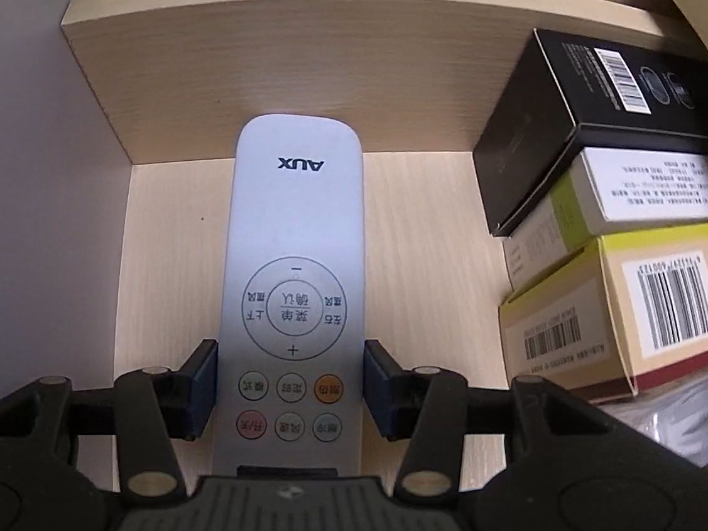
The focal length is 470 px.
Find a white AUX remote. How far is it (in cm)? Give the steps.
Pixel: (293, 224)
Opposite edges: (222, 293), (364, 297)
Size in the image = √((364 − 222)² + (297 − 293)²) = 142 px
Physical size ≈ 4.0 cm
Depth = focal length × physical size / size in the image = 470 × 4.0 / 142 = 13.2 cm
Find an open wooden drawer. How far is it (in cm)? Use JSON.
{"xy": [174, 224], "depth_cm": 17.8}
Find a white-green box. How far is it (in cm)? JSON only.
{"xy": [664, 191], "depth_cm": 10.0}
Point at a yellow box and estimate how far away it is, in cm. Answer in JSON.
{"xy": [645, 324], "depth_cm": 8.8}
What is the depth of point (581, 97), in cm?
10.8
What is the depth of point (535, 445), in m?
0.060
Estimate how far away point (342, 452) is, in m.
0.116
